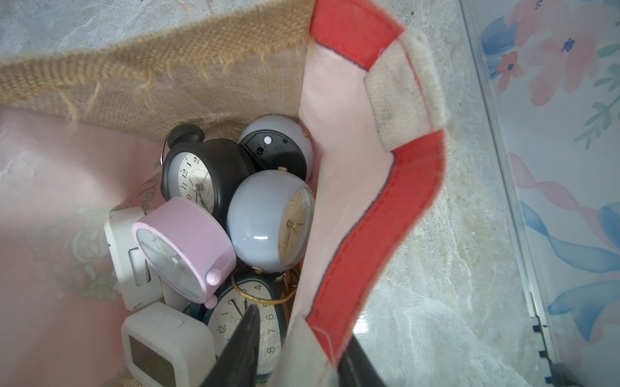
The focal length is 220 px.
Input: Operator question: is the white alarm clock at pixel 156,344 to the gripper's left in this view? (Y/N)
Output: Y
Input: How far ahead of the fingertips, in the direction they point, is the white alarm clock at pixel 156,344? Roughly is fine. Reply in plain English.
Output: Along the gripper's pointing direction, the white alarm clock at pixel 156,344 lies ahead of the fingertips by 4 centimetres.
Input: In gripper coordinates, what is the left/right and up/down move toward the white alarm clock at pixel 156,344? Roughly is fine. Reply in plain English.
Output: To center the white alarm clock at pixel 156,344 on the tool axis, the gripper moves 11 centimetres to the left and 9 centimetres down.
